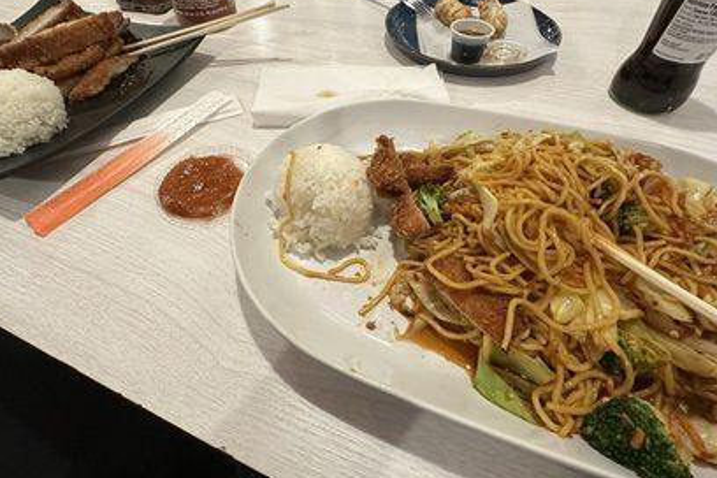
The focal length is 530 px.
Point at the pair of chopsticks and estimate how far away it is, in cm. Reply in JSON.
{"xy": [201, 28], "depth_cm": 47.5}
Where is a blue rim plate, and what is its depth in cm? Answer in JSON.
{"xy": [412, 46], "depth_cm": 48.9}
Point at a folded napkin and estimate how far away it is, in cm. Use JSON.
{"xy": [338, 88], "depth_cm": 44.7}
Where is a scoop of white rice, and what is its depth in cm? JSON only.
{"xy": [2, 118], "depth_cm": 36.1}
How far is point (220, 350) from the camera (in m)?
0.29
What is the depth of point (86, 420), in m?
0.36
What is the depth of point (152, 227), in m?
0.35
